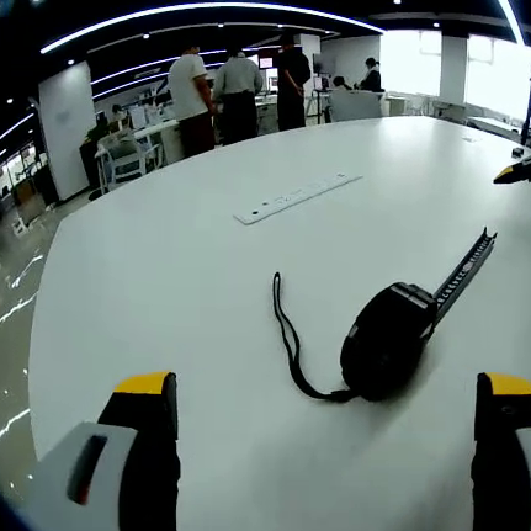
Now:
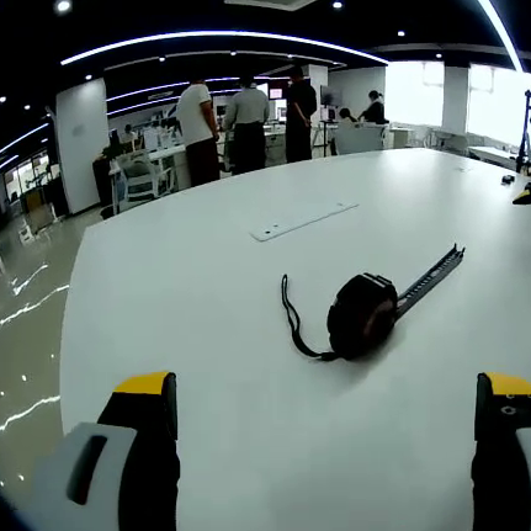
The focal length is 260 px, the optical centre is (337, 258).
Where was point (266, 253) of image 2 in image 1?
[255, 237]
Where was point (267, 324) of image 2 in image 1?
[257, 345]
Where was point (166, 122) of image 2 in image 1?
[155, 99]
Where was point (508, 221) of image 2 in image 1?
[527, 198]
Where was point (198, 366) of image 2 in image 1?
hidden
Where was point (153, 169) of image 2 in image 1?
[139, 147]
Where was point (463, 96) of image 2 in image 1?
[462, 67]
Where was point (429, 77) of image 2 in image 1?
[426, 46]
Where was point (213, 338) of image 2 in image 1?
[189, 366]
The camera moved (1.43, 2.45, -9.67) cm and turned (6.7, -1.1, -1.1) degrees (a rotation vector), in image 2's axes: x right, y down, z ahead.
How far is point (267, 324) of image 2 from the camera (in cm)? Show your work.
Same point in image 1: (257, 345)
Lens distortion: too large to triangulate
Depth ≈ 32.3 cm
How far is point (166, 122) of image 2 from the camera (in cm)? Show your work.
Same point in image 1: (155, 99)
Lens distortion: too large to triangulate
Depth ≈ 477.2 cm
